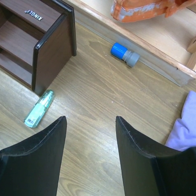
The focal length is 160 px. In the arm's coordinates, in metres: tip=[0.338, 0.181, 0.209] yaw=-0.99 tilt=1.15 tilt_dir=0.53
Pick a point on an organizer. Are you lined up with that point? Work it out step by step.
Organizer: pixel (53, 45)
Where the gripper would land if lowered vertically: (83, 133)
Error right in the picture: about -0.054 m
Error up in the picture: about 0.131 m
Picture right, in the arm's axes = (cos(yaw), sin(yaw)) = (cos(-0.99), sin(-0.99)) = (0.549, -0.836)
Picture up, in the arm's axes = (-sin(yaw), cos(yaw)) = (0.836, 0.549)
Move = error right * picture right + error up * picture up = -0.054 * (0.549, -0.836) + 0.131 * (0.836, 0.549) = (0.080, 0.117) m
New position = tip + move = (0.338, 0.181) + (0.080, 0.117) = (0.418, 0.298) m
Length of the move = sqrt(0.080^2 + 0.117^2) = 0.142 m
Lined up (within 0.02 m)? 0.142 >= 0.02, so no
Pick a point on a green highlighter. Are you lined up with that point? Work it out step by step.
Green highlighter: pixel (38, 109)
Where the gripper would land if lowered vertically: (83, 133)
Error right in the picture: about -0.090 m
Error up in the picture: about 0.046 m
Picture right, in the arm's axes = (cos(yaw), sin(yaw)) = (cos(-0.99), sin(-0.99)) = (0.549, -0.836)
Picture up, in the arm's axes = (-sin(yaw), cos(yaw)) = (0.836, 0.549)
Move = error right * picture right + error up * picture up = -0.090 * (0.549, -0.836) + 0.046 * (0.836, 0.549) = (-0.011, 0.100) m
New position = tip + move = (0.338, 0.181) + (-0.011, 0.100) = (0.327, 0.281) m
Length of the move = sqrt((-0.011)^2 + 0.100^2) = 0.101 m
Lined up (within 0.02 m)? 0.101 >= 0.02, so no
